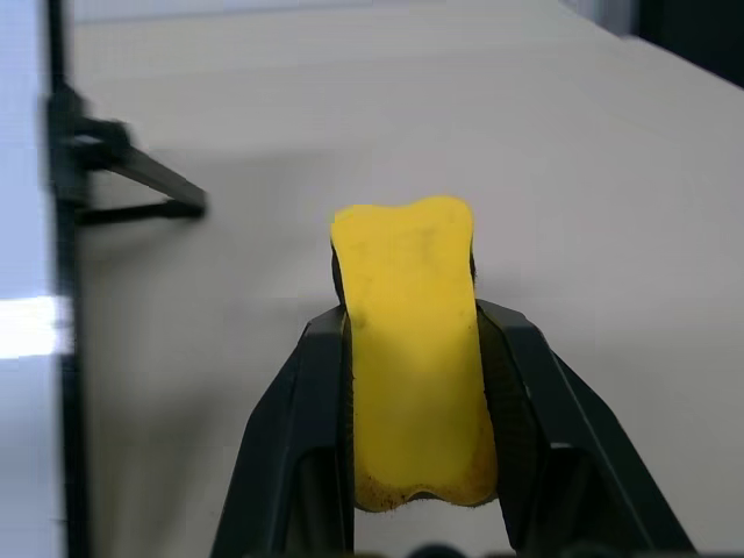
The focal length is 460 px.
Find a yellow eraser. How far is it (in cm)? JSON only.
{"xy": [422, 419], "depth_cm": 8.4}
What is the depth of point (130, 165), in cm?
14.5
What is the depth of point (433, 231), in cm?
10.2
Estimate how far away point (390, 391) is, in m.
0.09
